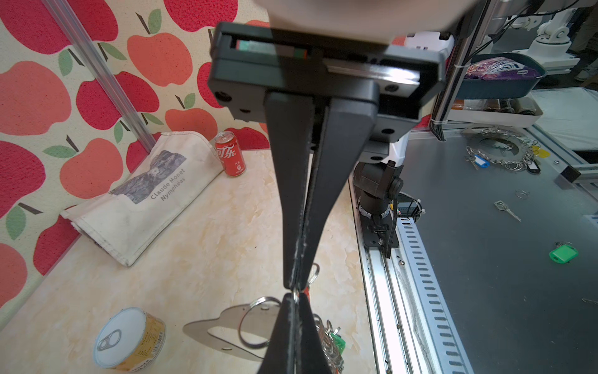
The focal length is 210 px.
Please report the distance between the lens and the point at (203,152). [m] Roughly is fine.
0.63
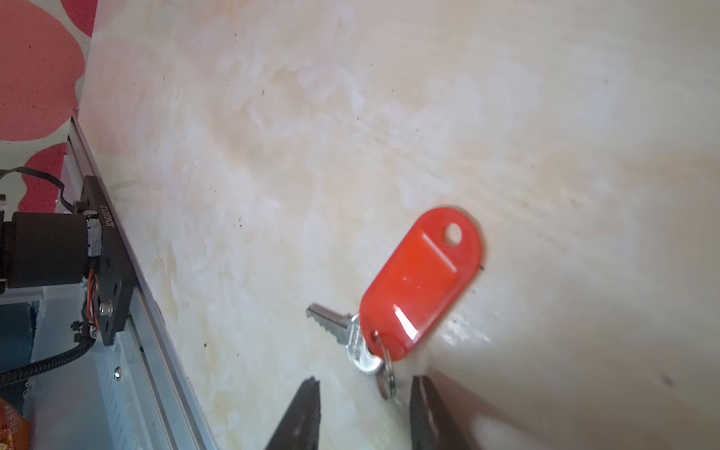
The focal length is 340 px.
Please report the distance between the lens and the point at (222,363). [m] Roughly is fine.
0.18
